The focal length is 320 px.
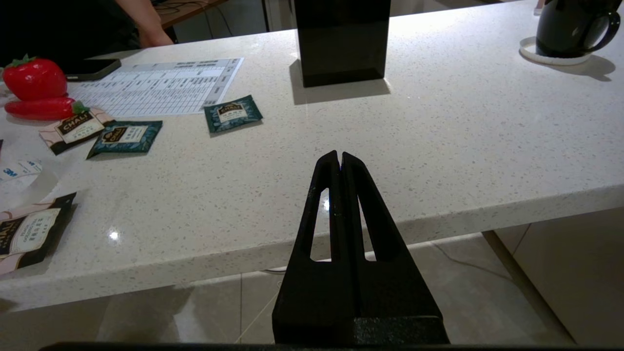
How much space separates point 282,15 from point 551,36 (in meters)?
1.455

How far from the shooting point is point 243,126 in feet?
1.452

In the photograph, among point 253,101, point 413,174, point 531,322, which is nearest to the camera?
point 413,174

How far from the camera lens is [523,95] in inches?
17.48

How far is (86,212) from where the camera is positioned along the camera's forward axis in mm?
336

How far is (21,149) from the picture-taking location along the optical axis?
437 millimetres

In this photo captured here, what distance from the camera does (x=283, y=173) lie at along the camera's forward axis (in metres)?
0.359

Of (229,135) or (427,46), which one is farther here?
(427,46)

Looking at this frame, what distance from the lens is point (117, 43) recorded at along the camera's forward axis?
749mm

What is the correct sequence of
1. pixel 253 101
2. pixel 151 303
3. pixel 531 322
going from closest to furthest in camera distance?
pixel 253 101
pixel 531 322
pixel 151 303

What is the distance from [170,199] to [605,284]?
1040mm

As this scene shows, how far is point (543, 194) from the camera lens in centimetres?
31.3

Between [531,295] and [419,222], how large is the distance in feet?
3.698

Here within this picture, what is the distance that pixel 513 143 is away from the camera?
1.220 feet

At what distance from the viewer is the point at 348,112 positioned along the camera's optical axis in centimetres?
45.1

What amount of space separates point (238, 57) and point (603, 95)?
0.592m

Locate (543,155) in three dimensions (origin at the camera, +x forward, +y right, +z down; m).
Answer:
(0.353, 0.258, -0.022)

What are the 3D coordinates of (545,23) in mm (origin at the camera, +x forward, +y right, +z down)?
(501, 367, -238)

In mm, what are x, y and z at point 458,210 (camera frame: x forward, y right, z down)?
(303, 139, 34)

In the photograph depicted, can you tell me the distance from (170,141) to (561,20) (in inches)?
23.65

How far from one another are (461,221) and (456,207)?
0.015 m

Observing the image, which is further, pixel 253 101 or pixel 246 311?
pixel 246 311

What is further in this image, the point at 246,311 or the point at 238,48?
the point at 246,311
